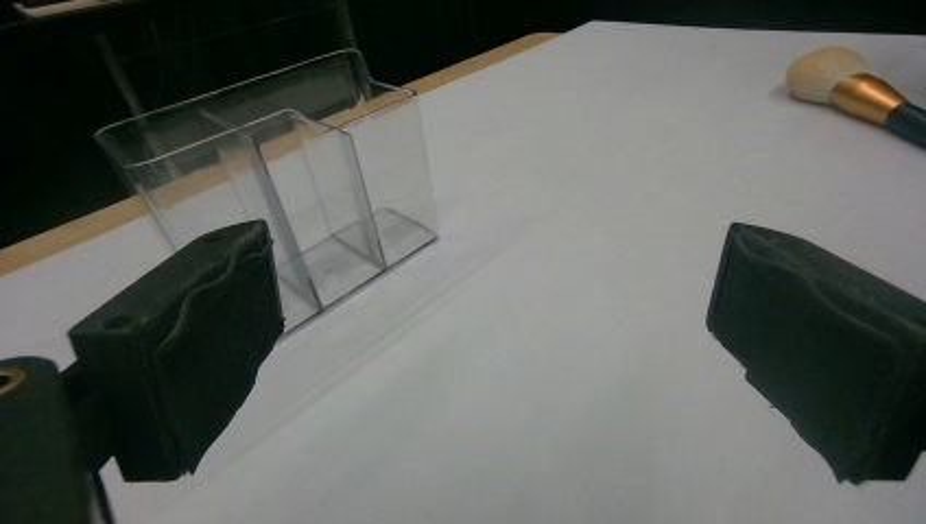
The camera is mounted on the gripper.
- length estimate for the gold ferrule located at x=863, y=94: 4.0 cm
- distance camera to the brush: 35.0 cm
